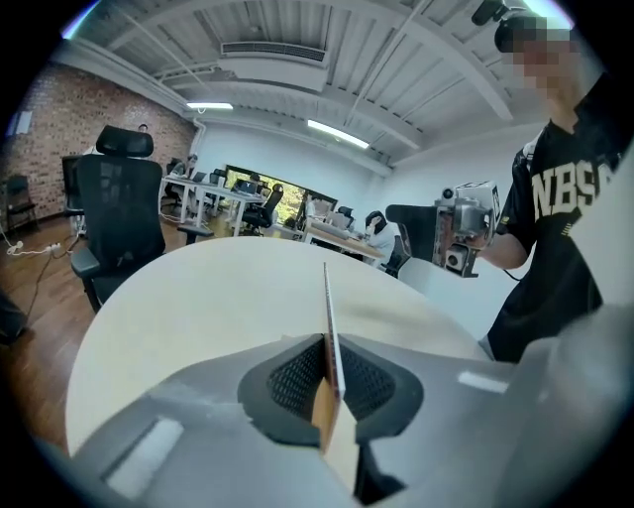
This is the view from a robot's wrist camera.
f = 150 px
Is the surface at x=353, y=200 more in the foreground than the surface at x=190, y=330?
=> No
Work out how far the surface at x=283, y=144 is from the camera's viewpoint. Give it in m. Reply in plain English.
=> In camera coordinates, the surface at x=283, y=144 has a depth of 3.26 meters.
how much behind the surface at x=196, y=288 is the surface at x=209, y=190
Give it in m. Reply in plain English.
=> In this image, the surface at x=209, y=190 is behind the surface at x=196, y=288 by roughly 1.52 meters.
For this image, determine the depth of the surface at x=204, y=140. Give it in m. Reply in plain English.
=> The camera sees the surface at x=204, y=140 at a depth of 2.88 meters.
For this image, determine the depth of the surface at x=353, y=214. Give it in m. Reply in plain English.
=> The range from the camera to the surface at x=353, y=214 is 4.13 meters.
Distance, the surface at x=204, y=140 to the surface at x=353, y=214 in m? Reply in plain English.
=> Going straight from the surface at x=204, y=140 to the surface at x=353, y=214 covers 4.81 meters.
